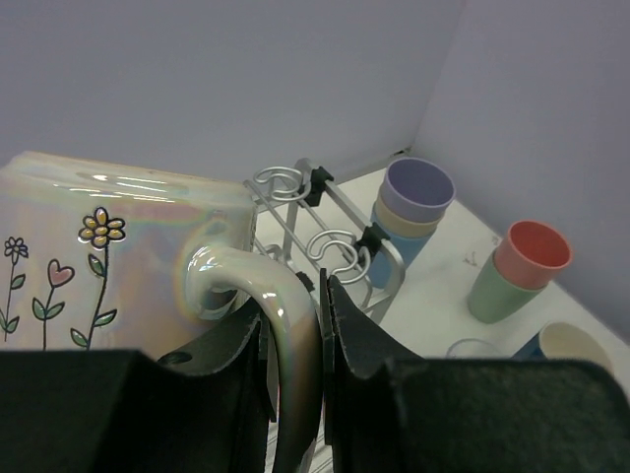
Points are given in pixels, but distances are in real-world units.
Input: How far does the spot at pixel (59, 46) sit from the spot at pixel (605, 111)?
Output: 680 mm
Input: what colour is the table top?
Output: the table top is white.
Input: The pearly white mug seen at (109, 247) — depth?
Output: Maybe 107 mm.
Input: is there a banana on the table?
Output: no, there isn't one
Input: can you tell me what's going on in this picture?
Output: a black gripper is at a shiny pearly mug with flowers and a heart on it, with a metal rack and some stacked colourful cups on the table behind.
